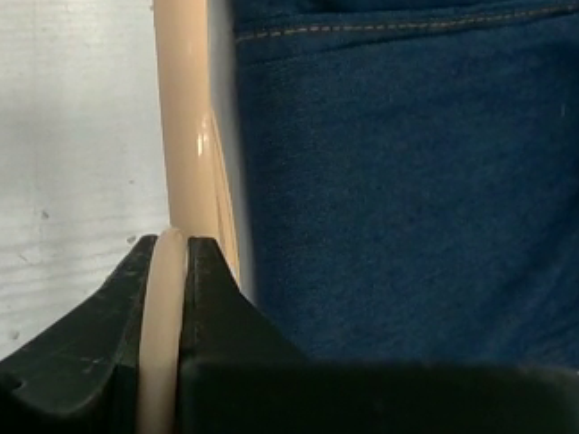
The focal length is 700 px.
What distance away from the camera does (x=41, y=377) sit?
0.243ft

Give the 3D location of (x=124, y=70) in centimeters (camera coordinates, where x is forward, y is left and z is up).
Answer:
(22.9, 5.6, 5.0)

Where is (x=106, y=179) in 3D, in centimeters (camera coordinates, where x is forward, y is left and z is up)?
(23.1, 6.2, 1.3)

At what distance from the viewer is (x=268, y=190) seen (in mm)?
259

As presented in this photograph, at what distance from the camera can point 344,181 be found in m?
0.27

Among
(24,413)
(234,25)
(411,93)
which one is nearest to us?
(24,413)

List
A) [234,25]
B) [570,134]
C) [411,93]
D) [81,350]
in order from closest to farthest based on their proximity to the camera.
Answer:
[81,350] → [234,25] → [411,93] → [570,134]

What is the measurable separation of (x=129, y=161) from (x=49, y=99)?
0.04 meters

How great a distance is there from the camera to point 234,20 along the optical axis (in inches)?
9.83

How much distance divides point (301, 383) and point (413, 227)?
272 mm

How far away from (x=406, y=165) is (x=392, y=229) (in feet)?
0.09

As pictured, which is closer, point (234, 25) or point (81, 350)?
point (81, 350)

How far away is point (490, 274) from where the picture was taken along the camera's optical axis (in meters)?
0.34

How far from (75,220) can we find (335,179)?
10.0cm

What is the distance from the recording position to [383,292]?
29.6cm

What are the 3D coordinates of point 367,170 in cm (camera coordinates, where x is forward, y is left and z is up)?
(28.1, -3.0, 1.9)

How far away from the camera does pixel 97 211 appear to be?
231mm

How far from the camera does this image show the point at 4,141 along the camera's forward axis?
0.21 meters

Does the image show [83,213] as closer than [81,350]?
No

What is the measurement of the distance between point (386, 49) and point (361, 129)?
0.108ft

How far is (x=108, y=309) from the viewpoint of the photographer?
0.10m

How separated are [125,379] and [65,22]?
0.17m

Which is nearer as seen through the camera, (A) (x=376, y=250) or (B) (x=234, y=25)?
(B) (x=234, y=25)
